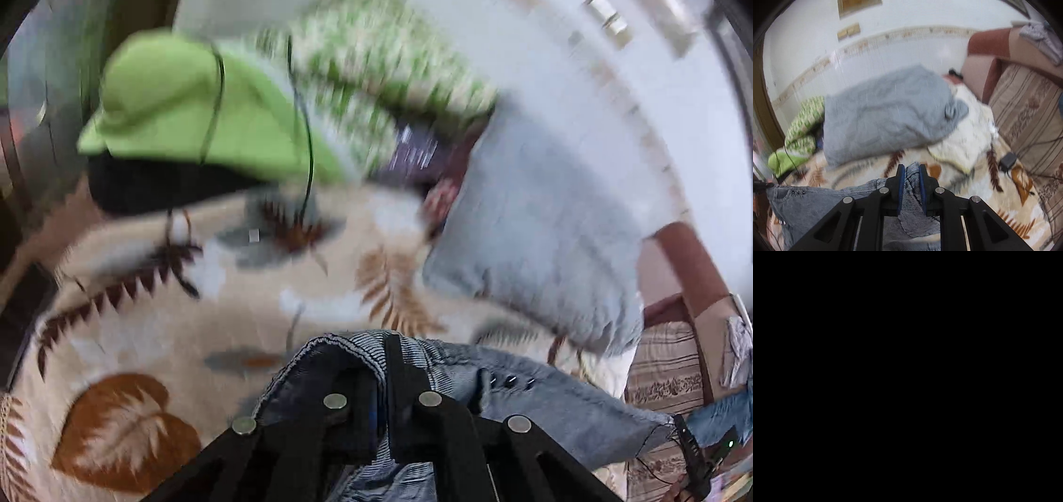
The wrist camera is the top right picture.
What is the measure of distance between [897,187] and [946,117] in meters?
0.333

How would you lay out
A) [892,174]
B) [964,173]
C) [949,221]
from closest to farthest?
[949,221] < [964,173] < [892,174]

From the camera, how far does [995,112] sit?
42.7 cm

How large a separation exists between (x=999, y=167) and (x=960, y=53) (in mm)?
812

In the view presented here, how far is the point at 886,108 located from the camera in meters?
0.424

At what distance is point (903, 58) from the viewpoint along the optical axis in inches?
26.15

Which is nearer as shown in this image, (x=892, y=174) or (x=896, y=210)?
(x=896, y=210)

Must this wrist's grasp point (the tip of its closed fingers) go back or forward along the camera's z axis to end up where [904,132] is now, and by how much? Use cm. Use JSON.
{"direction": "forward", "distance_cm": 26.6}

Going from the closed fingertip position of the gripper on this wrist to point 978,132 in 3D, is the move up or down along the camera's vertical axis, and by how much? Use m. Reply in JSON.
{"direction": "up", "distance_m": 0.047}

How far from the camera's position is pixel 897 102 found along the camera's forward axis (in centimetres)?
42.3

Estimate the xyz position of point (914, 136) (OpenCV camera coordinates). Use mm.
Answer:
(16, 3, 402)

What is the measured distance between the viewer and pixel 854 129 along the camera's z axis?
16.52 inches

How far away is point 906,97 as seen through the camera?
42.2 cm

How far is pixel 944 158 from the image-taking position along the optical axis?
37.8 cm

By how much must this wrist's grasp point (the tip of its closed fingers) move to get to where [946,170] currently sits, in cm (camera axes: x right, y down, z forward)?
(11.3, 7.3, 22.3)

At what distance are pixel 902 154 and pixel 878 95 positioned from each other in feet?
0.865

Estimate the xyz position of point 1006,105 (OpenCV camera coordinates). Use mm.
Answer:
(404, -125, 361)

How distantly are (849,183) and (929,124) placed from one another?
0.355 meters

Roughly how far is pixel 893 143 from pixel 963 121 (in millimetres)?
255

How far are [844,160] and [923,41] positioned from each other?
0.840 metres

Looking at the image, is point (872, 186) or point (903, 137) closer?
point (872, 186)

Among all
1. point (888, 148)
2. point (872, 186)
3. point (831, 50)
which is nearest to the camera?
point (872, 186)

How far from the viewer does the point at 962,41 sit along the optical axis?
0.605m

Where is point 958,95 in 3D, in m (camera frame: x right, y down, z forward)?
(0.189, -0.156, 0.415)

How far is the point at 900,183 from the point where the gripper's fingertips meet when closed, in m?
0.045

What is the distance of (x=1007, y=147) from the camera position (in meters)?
0.337
